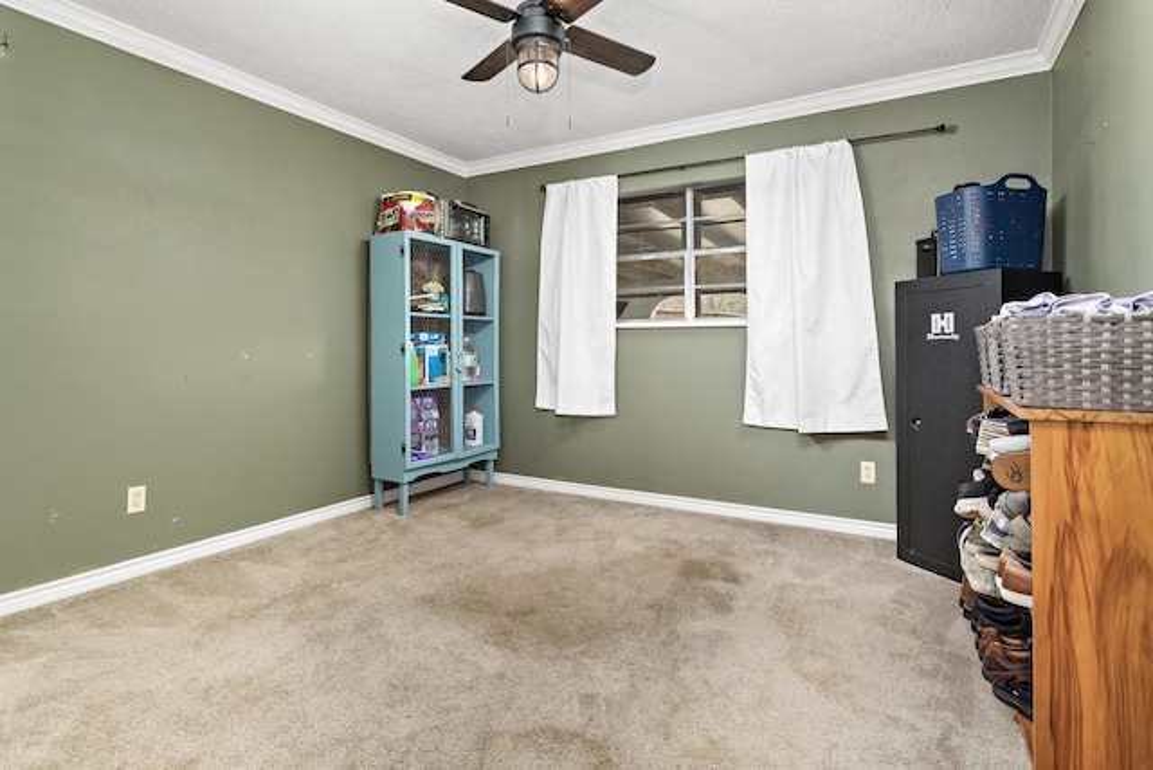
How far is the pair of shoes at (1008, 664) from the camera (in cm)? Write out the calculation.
Endpoints: (980, 661), (1032, 661)
Actual size ≈ 13.9 cm
Size in the image = 1032 - 980 = 52 px
Focal length ≈ 600 px
Depth = focal length · actual size / size in the image = 600 · 13.9 / 52 = 160.4 cm
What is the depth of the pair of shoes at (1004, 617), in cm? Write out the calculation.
Endpoints: (971, 607), (1032, 629)
Actual size ≈ 17.5 cm
Size in the image = √((1032 - 971)² + (629 - 607)²) = 65 px
Depth = focal length · actual size / size in the image = 600 · 17.5 / 65 = 161.5 cm
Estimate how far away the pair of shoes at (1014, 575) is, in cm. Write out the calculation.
Endpoints: (1011, 551), (1013, 604)
Actual size ≈ 12.9 cm
Size in the image = √((1013 - 1011)² + (604 - 551)²) = 53 px
Depth = focal length · actual size / size in the image = 600 · 12.9 / 53 = 146.0 cm
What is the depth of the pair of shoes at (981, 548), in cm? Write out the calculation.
Endpoints: (979, 524), (979, 567)
Actual size ≈ 12.7 cm
Size in the image = 567 - 524 = 43 px
Depth = focal length · actual size / size in the image = 600 · 12.7 / 43 = 177.2 cm
